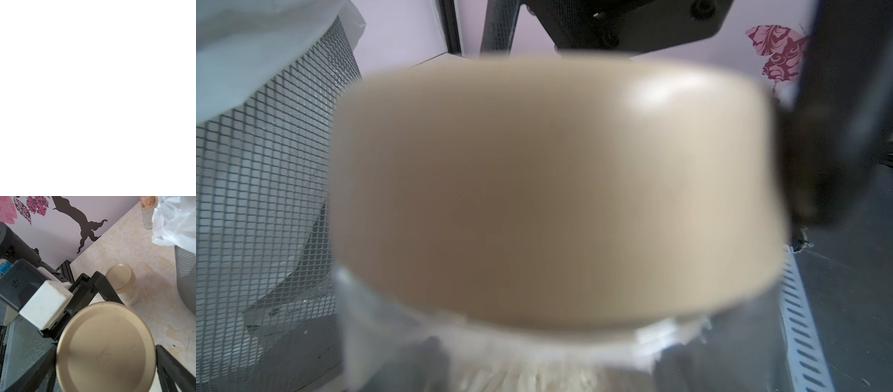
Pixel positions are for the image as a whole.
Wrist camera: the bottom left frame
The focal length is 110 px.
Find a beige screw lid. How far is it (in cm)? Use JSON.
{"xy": [103, 325], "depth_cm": 9.3}
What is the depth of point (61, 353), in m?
0.087
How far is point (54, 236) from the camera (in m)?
0.593
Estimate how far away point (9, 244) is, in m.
0.135
